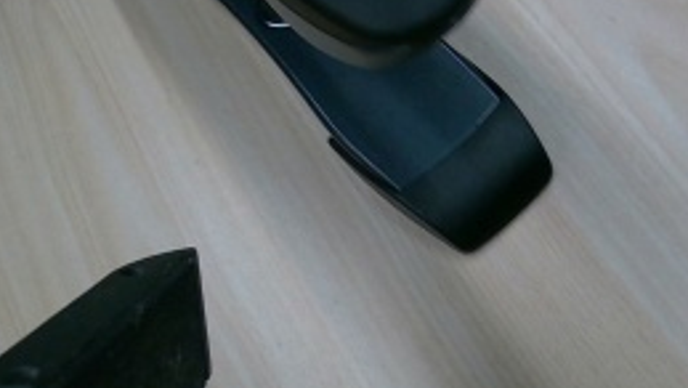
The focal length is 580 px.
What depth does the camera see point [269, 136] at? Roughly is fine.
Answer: approx. 0.21 m
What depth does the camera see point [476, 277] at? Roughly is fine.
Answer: approx. 0.17 m
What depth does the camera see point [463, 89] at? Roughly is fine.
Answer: approx. 0.18 m
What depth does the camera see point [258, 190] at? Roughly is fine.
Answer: approx. 0.21 m
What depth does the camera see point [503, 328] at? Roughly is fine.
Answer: approx. 0.16 m
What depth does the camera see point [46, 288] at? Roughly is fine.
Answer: approx. 0.22 m
